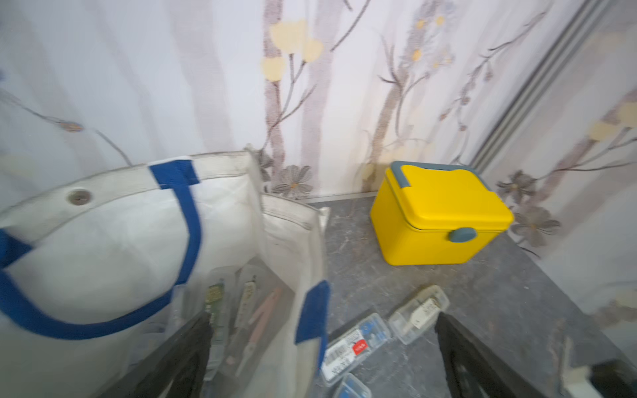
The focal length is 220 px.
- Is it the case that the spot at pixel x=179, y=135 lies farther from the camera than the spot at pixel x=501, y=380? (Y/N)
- Y
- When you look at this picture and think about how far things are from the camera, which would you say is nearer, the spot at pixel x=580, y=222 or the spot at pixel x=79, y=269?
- the spot at pixel x=79, y=269
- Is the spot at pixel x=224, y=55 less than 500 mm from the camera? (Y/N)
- Y
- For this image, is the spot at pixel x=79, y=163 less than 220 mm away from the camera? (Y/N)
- N
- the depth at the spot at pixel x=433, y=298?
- 412 mm
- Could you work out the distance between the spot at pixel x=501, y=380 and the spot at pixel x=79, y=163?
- 550 mm
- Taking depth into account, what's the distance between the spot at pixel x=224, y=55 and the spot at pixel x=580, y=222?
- 808 mm
